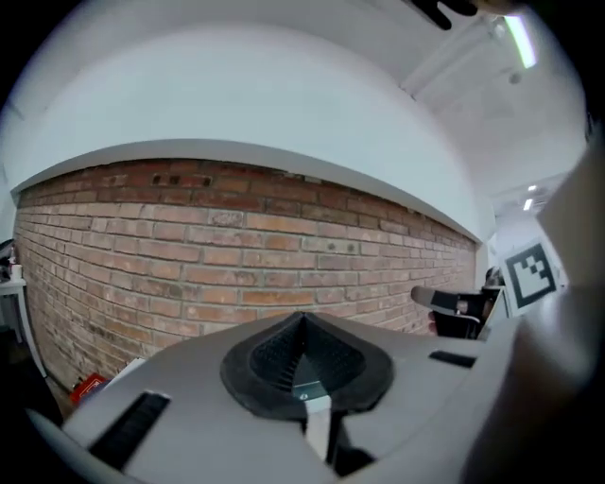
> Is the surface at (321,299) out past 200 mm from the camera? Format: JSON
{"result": true}
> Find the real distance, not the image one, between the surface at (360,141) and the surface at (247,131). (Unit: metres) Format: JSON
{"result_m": 0.370}
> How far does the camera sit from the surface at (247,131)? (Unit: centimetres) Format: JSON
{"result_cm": 31.0}
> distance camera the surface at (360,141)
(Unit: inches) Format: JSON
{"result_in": 16.5}
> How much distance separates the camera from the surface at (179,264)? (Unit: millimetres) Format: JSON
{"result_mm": 356}
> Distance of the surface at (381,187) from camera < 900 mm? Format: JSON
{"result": true}
